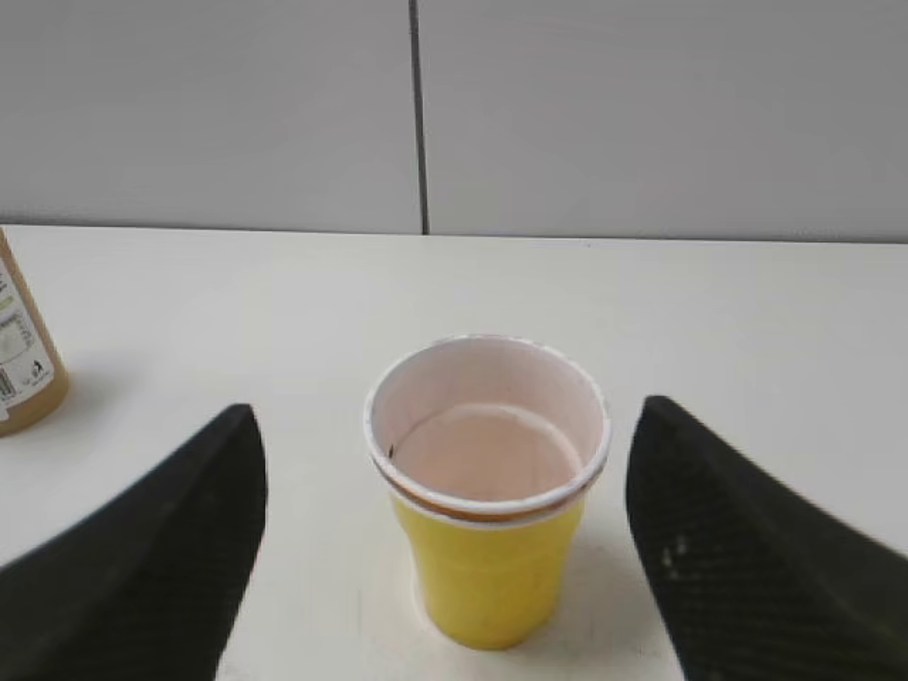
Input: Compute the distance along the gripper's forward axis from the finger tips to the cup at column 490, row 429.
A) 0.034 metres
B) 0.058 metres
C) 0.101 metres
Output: C
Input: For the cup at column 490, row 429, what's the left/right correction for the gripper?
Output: right by 0.015 metres
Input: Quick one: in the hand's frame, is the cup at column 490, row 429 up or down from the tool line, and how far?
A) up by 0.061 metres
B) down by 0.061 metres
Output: B
